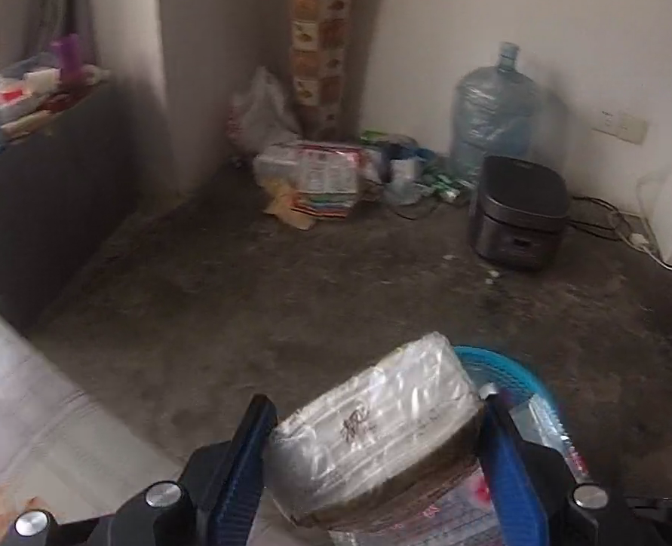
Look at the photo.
[request] Looking at this photo, what's the depth of point (329, 124) in cm? Digits only.
[reply] 154
[request] Please tell me the depth of point (515, 231) as seen from the camera. Measure in cm. Digits only.
[reply] 104
[request] How far from the camera would you say point (108, 374) is in cm? Digits only.
[reply] 87
[request] Please report the distance between the lens and point (419, 216). Measure in cm. Digits only.
[reply] 130
